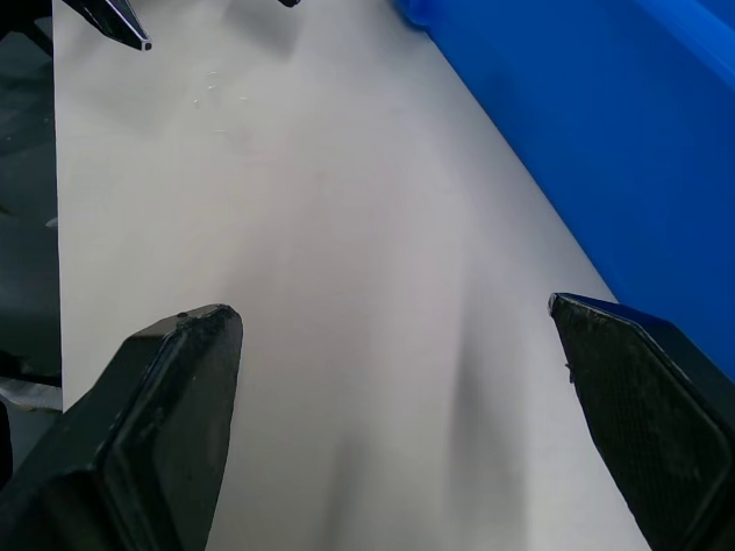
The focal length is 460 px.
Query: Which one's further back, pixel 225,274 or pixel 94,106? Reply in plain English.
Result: I'd go with pixel 94,106.
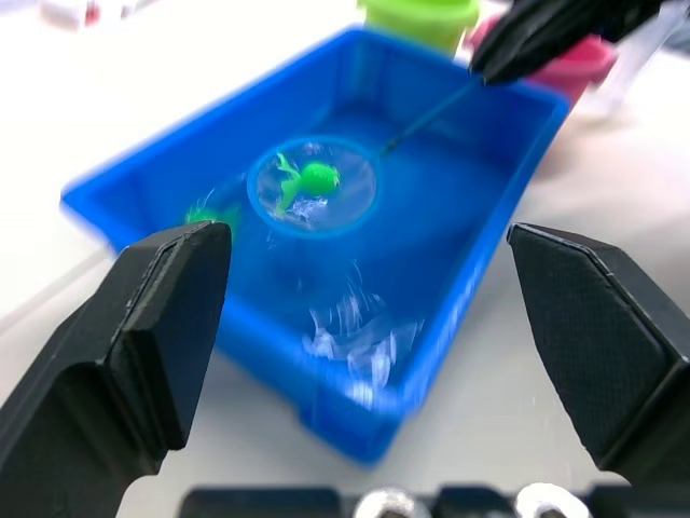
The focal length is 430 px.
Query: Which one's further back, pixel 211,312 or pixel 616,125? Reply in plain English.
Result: I'd go with pixel 616,125.
